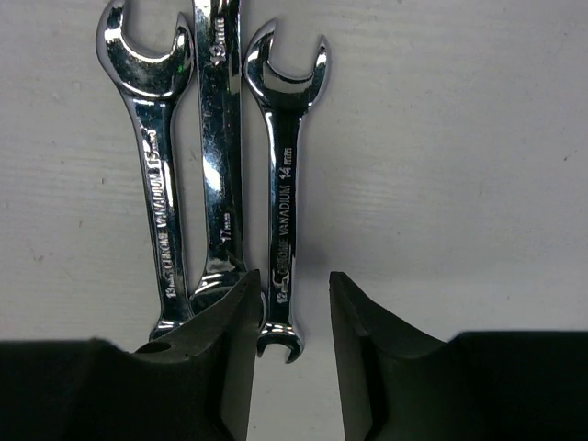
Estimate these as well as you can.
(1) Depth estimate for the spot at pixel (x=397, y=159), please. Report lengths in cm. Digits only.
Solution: 14.2
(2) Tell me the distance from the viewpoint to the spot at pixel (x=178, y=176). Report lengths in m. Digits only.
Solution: 0.141
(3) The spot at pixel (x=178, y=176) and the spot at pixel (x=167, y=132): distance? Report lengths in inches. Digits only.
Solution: 0.7
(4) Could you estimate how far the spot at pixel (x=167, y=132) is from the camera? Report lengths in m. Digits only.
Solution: 0.131
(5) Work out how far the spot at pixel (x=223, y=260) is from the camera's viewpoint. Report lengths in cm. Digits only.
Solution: 15.6
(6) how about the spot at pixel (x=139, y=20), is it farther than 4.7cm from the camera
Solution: Yes
